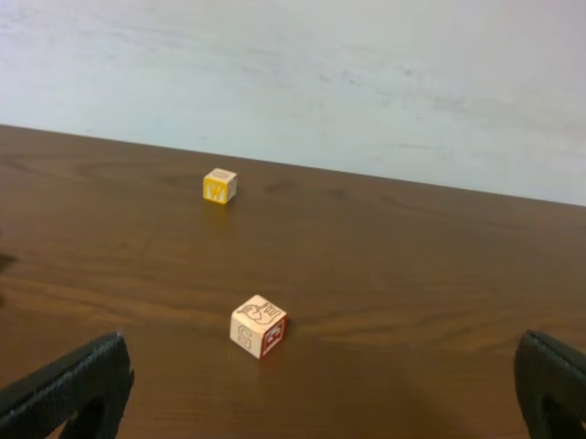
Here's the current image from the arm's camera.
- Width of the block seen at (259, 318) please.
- 41 mm.
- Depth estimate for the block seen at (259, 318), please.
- 292 mm.
